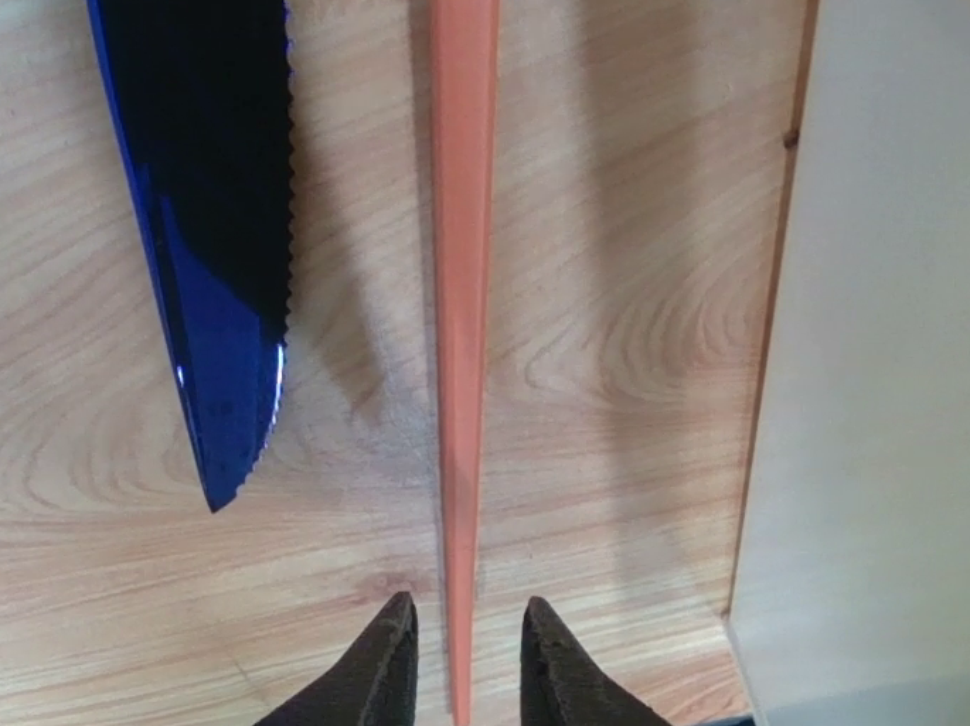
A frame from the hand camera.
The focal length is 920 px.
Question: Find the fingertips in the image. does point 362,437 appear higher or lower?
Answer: Higher.

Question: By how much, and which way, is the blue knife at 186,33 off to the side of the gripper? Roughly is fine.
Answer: 3 cm to the left.

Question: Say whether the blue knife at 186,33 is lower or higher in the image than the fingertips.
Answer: Higher.

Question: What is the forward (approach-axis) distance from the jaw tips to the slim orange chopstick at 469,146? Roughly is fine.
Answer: 2 cm.

